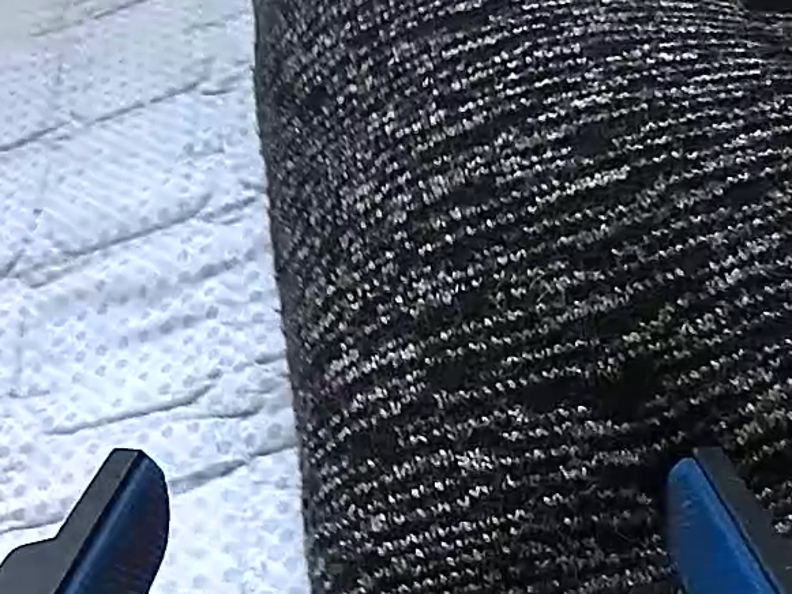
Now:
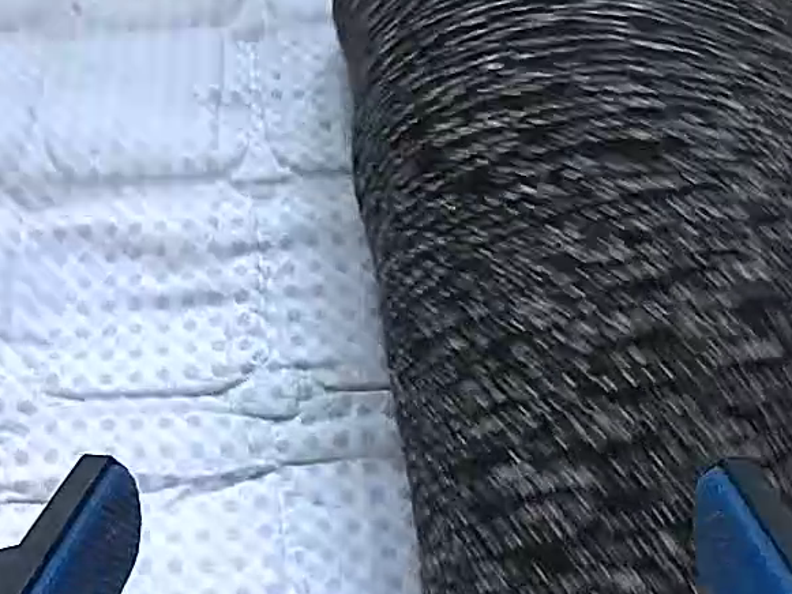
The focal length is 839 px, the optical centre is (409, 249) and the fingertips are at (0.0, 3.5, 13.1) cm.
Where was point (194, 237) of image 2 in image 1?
[167, 273]
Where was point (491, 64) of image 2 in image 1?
out of view
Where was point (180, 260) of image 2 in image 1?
[158, 296]
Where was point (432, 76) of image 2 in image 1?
[291, 30]
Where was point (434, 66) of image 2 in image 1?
[291, 18]
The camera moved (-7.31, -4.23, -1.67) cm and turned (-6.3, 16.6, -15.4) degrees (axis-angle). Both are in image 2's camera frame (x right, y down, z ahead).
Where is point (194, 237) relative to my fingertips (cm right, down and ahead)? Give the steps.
In image 1: (167, 273)
Lens distortion: small
Corrected for the turn = (167, 273) rotated by (6.3, -16.6, 15.4) degrees = (-113, 67)
Parallax in x = -113 - 194 = -307 px
Pixels from centre = -113 - 409 = -522 px
Depth = (focal length * move right - pixels from centre * move ahead) / parallax = (839 * (-7.31) - (-522) * (-1.67)) / (-307) = (-6133.09 - 871.74) / (-307) = -7004.83 / (-307) = 22.8 cm
Right of the camera ≈ -6.0 cm
Down from the camera ≈ -0.3 cm
Offset = (right, down, depth) - fingertips = (-6.0, -0.3, 22.8) - (0.0, 3.5, 13.1) = (-6.0, -3.8, 9.7) cm
Between the fingers? no
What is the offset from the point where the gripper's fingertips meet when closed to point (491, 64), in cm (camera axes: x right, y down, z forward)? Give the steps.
In image 1: out of view, so can't triangulate
Depth by eye ≈ 18.8 cm
Right of the camera = (x - centre x) * depth / focal length = (491 - 409) * 18.8 / 839 = 1.8 cm
Down from the camera = (y - centre y) * depth / focal length = (64 - 249) * 18.8 / 839 = -4.1 cm
Offset = (right, down, depth) - fingertips = (1.8, -4.1, 18.8) - (0.0, 3.5, 13.1) = (1.8, -7.6, 5.7) cm
Between the fingers? no
